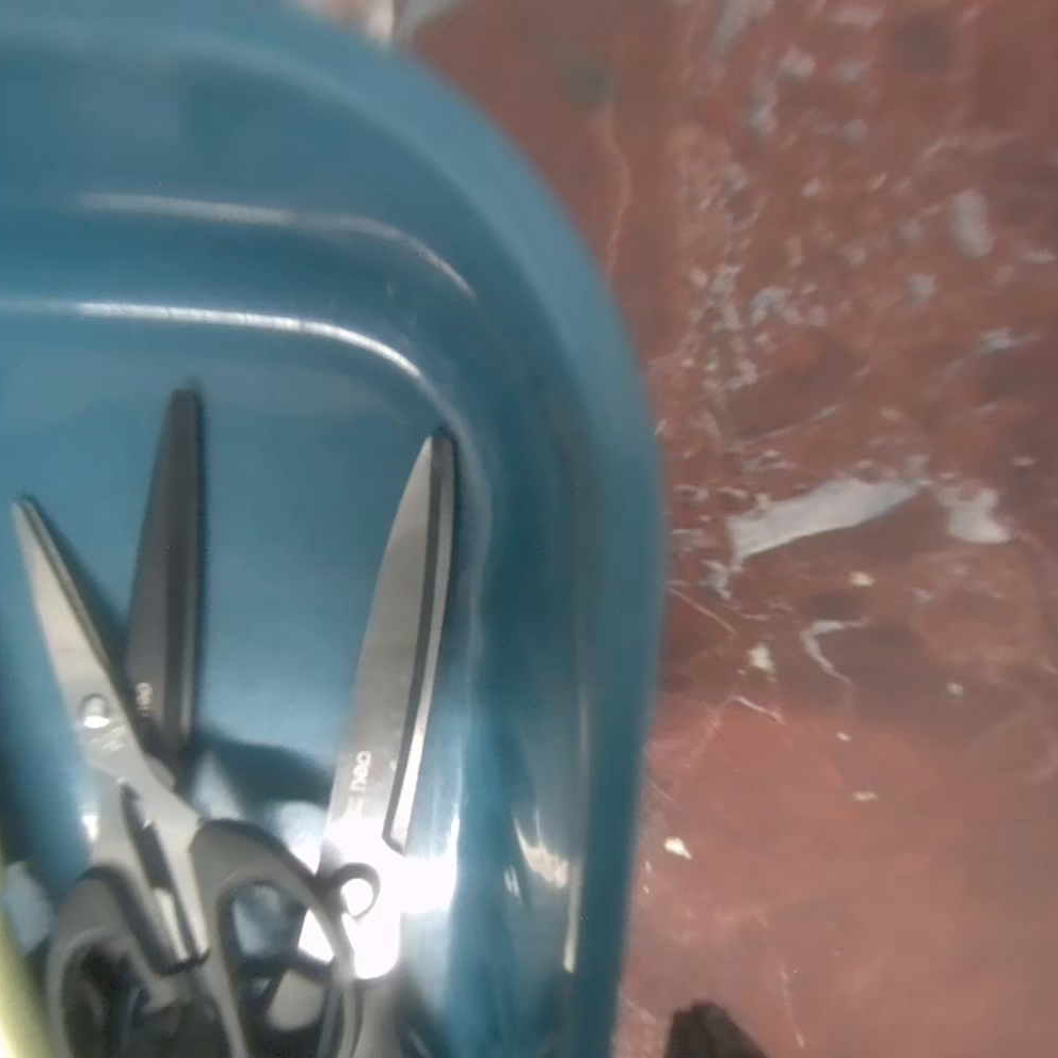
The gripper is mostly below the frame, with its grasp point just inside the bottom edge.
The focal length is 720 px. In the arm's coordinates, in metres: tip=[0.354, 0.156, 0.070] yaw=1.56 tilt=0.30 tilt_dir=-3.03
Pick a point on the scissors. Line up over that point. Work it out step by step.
Scissors: pixel (148, 944)
Where the gripper would land: (449, 854)
Error right in the picture ≈ -0.056 m
Error up in the picture ≈ -0.012 m
Picture right, in the arm's axes = (cos(yaw), sin(yaw)) = (cos(1.56), sin(1.56)) = (0.011, 1.000)
Picture up, in the arm's axes = (-sin(yaw), cos(yaw)) = (-1.000, 0.011)
Move = error right × picture right + error up × picture up = -0.056 × (0.011, 1.000) + (-0.012) × (-1.000, 0.011) = (0.011, -0.056) m
Goal = tip + move = (0.354, 0.156) + (0.011, -0.056) = (0.365, 0.100) m
Length of the move = √(0.011² + (-0.056)²) = 0.057 m
Lined up to begin with (within 0.02 m)? 0.057 ≥ 0.02, so no
